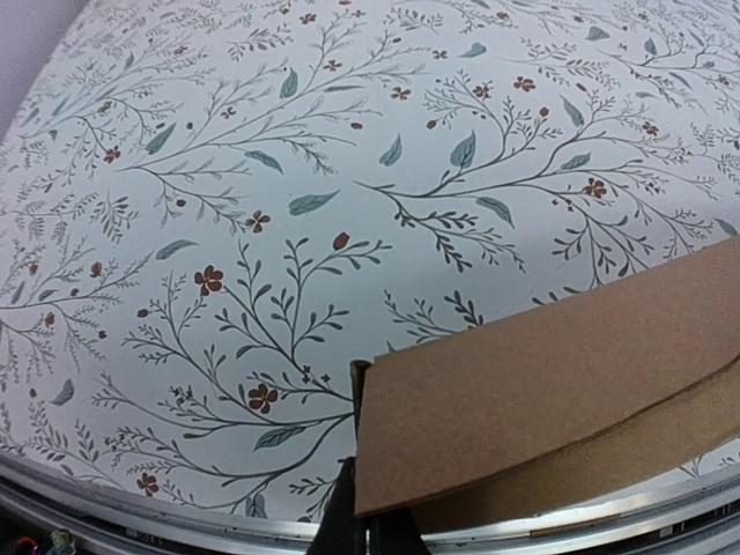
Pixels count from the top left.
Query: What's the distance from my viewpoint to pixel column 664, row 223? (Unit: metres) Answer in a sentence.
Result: In camera coordinates, pixel column 664, row 223 has a depth of 0.21 m.
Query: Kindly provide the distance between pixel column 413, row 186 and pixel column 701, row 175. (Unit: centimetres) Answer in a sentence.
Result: The 3D distance between pixel column 413, row 186 and pixel column 701, row 175 comes to 22 cm.
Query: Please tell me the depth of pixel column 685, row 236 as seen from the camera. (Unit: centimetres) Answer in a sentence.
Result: The depth of pixel column 685, row 236 is 20 cm.
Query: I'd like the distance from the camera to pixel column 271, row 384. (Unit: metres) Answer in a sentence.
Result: From where the picture was taken, pixel column 271, row 384 is about 0.20 m away.
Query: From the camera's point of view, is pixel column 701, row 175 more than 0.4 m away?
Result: No.
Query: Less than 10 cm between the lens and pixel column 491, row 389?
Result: Yes.
